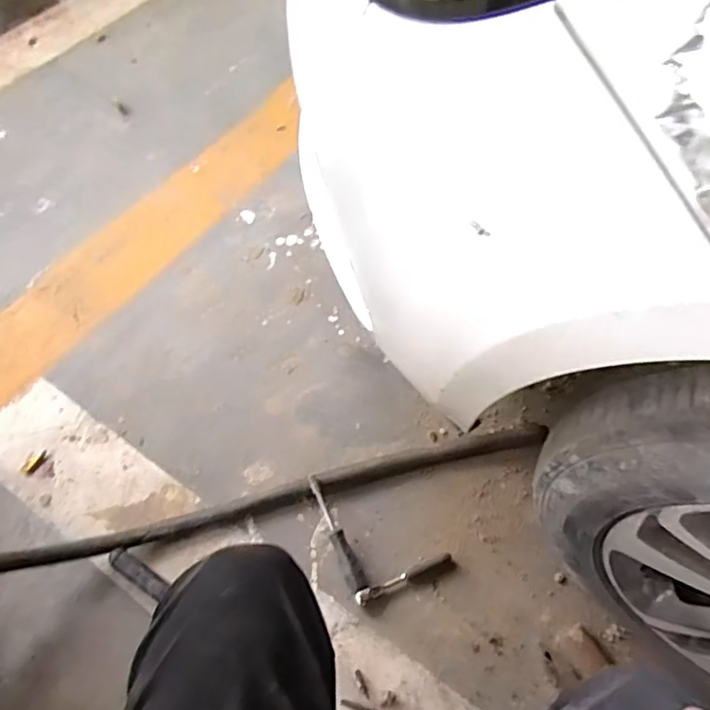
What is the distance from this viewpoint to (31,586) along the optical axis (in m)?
0.745

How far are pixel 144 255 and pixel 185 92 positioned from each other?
0.370 meters

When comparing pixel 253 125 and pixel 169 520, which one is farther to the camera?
pixel 253 125

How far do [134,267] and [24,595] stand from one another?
20.16 inches

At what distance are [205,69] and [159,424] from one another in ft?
2.359

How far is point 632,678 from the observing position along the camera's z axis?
441 mm

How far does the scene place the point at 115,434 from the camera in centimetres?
85.7

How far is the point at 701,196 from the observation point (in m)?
0.276

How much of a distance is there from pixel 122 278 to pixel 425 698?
765 millimetres

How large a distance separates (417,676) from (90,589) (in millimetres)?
431

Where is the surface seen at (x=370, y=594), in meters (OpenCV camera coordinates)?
(0.020, 0.314, 0.757)

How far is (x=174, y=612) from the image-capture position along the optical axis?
50.8 centimetres

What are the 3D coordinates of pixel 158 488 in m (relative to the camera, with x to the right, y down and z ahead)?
(-0.281, 0.191, 0.824)

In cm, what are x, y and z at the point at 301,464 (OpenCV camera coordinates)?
(-7.9, 16.2, 85.1)

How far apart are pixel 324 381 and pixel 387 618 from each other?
36.1 centimetres

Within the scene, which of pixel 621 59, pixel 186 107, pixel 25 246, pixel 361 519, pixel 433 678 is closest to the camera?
pixel 621 59

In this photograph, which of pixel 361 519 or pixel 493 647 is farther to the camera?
pixel 361 519

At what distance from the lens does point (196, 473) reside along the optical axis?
84.1 centimetres

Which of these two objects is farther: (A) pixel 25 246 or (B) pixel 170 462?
(A) pixel 25 246

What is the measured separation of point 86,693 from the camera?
674mm

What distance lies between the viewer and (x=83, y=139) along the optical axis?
3.415 ft

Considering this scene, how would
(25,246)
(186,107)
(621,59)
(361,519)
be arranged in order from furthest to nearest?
1. (186,107)
2. (25,246)
3. (361,519)
4. (621,59)

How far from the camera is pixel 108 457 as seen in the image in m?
0.840
